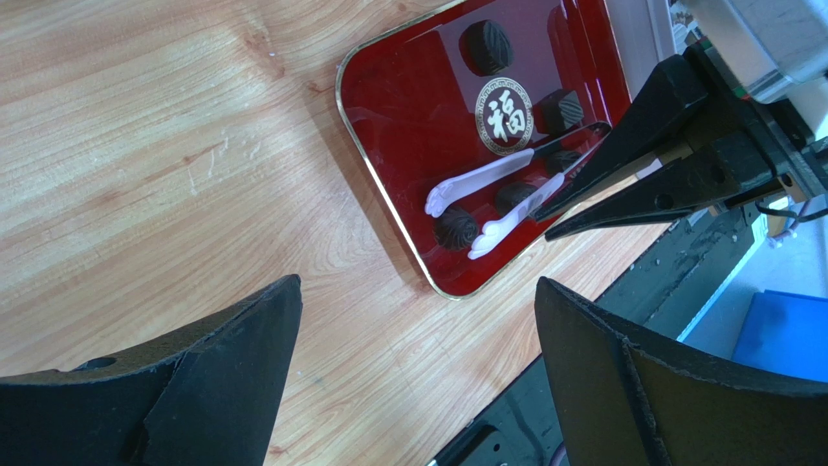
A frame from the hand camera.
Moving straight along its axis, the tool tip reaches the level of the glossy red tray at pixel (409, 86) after 15.8 centimetres.
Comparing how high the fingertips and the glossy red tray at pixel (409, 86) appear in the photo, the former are lower.
